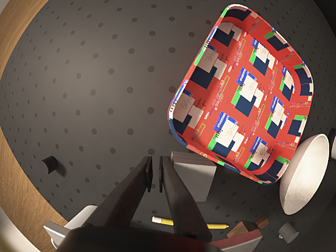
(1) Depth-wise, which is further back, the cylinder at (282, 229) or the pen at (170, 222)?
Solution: The cylinder.
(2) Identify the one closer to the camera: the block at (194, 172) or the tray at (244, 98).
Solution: The block.
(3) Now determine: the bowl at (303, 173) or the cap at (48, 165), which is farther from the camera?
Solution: The bowl.
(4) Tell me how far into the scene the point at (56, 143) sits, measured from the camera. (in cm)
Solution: Roughly 15 cm.
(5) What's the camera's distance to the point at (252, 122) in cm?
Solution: Roughly 16 cm.
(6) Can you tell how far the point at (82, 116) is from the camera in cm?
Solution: Roughly 15 cm.
